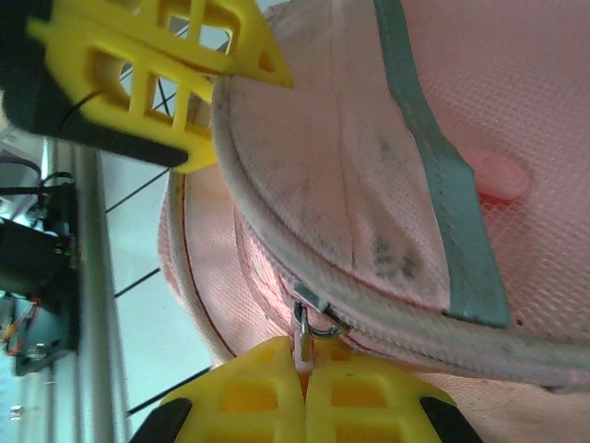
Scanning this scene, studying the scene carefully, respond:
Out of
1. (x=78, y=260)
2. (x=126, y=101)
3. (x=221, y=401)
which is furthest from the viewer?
(x=78, y=260)

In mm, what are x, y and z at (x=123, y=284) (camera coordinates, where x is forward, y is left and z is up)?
(323, 152, -53)

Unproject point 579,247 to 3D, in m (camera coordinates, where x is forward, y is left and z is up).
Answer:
(0.073, -0.058, -0.005)

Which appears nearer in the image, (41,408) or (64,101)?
(64,101)

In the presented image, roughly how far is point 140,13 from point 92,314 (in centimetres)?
31.3

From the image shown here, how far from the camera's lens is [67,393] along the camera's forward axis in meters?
0.300

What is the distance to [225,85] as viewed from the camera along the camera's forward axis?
91 millimetres

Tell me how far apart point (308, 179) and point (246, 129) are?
19mm

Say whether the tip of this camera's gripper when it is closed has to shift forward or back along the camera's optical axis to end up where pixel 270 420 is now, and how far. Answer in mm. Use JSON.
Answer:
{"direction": "back", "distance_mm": 35}

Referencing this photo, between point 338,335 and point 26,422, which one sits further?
point 26,422

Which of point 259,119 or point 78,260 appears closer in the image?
point 259,119

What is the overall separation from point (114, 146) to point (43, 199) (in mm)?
395

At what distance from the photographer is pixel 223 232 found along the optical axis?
11.0 centimetres

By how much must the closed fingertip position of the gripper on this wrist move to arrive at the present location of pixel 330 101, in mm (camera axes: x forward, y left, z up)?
(7, -8, 69)

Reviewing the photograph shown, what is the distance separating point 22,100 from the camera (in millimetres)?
74

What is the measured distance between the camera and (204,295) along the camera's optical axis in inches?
4.27

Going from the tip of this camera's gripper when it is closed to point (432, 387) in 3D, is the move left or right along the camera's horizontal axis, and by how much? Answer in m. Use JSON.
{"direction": "right", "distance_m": 0.023}

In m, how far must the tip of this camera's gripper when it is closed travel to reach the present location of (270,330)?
0.012

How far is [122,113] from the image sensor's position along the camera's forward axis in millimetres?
83

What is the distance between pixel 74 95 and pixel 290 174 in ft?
0.160

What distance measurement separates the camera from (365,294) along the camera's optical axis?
0.209 ft

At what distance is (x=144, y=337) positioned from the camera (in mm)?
290

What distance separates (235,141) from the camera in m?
0.078

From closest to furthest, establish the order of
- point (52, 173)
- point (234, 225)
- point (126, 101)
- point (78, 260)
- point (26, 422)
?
point (126, 101) → point (234, 225) → point (26, 422) → point (78, 260) → point (52, 173)

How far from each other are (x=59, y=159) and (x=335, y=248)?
1.632ft

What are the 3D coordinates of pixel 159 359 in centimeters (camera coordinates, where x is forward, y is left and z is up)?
(27.6, 10.3, -10.2)

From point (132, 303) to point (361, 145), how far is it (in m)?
0.285
